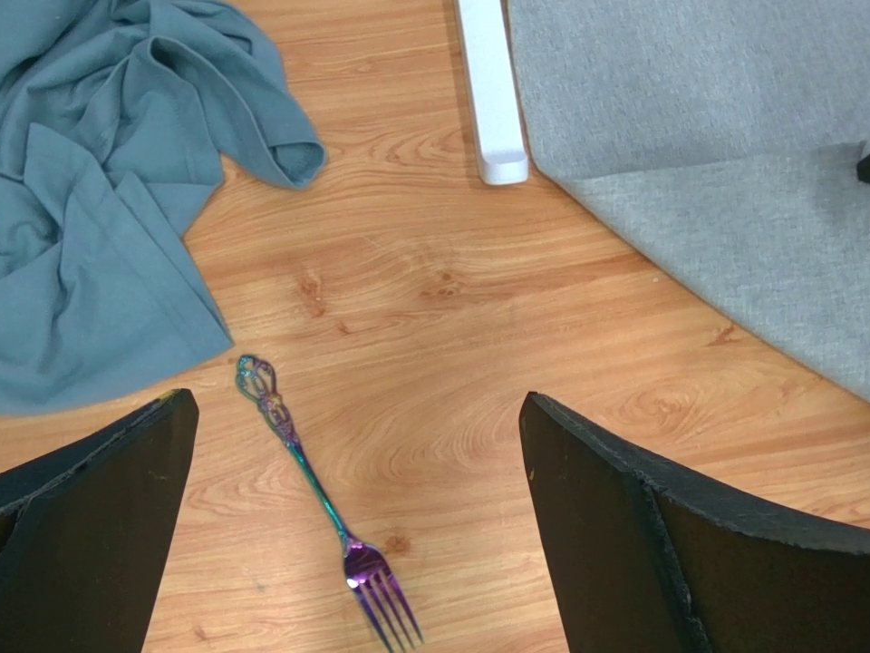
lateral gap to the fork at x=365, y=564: Right by 0.3 centimeters
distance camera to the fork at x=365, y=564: 36.5 centimeters
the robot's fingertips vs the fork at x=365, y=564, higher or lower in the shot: Higher
